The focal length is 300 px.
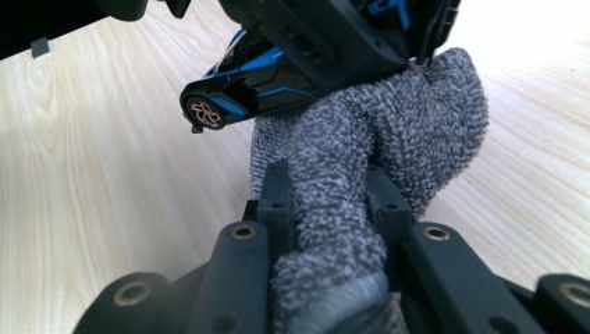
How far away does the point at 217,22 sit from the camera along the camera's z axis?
0.363 m

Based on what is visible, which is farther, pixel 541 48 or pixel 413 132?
pixel 541 48

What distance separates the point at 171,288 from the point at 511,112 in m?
0.246

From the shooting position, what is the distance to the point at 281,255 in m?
0.075

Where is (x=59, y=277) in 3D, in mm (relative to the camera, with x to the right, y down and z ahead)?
(-152, 72, 194)

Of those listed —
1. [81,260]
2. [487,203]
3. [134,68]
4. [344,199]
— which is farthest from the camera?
[134,68]

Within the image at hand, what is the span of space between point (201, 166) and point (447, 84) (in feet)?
0.600

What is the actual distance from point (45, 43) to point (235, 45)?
43.3 centimetres

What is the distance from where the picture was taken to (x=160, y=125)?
0.877ft

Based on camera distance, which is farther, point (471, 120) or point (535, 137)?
point (535, 137)

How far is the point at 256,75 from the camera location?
0.123m

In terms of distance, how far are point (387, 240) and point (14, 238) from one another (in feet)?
0.887

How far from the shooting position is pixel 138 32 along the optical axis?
38.4 centimetres

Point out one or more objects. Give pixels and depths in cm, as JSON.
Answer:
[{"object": "copper-coloured hub", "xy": [203, 113], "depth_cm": 15.2}, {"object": "grey cloth", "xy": [362, 159], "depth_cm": 8.7}]

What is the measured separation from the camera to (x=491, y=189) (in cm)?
18.3

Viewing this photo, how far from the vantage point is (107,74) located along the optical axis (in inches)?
13.20

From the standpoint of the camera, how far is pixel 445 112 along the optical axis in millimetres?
93

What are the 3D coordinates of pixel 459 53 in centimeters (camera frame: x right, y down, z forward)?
(5.4, -3.7, 9.9)
